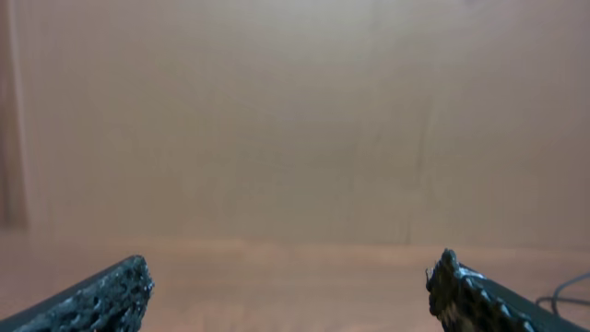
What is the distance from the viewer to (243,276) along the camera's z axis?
0.52 meters

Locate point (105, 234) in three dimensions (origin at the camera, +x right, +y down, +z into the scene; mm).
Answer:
(-411, 147, 641)

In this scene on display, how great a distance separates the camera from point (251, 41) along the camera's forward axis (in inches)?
22.87

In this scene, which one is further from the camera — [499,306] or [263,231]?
[263,231]

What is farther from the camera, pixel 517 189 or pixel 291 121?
pixel 517 189

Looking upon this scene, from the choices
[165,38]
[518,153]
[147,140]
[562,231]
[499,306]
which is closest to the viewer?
[499,306]

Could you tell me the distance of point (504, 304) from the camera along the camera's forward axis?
6.7cm

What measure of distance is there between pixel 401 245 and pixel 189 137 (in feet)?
1.69

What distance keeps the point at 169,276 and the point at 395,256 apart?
434mm

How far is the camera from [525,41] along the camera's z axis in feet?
1.98

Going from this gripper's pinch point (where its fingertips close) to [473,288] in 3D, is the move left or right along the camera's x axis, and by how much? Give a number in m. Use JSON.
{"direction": "right", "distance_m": 0.047}

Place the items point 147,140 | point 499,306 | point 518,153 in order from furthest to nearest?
point 518,153, point 147,140, point 499,306

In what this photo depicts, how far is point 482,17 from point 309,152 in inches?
17.19

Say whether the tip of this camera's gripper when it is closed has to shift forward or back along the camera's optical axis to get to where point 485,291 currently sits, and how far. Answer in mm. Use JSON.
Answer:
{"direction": "back", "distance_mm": 22}

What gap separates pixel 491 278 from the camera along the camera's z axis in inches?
21.86

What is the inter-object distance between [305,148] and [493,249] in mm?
486

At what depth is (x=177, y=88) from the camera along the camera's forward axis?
1.946 ft

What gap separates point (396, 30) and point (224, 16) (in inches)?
13.26

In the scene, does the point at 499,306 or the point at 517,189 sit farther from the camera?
the point at 517,189

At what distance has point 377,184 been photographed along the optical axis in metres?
0.66

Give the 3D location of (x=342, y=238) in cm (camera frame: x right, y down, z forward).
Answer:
(10.5, 16.3, 67.8)

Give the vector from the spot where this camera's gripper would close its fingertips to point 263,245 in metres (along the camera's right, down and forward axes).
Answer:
(-0.068, 0.133, 0.533)

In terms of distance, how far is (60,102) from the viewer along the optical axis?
0.59 m

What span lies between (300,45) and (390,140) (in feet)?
0.88

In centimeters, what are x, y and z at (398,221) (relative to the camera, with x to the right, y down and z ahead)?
(23.2, 12.5, 67.6)

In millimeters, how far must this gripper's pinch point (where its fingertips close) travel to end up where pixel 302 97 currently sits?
542

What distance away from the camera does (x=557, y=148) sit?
2.158 feet
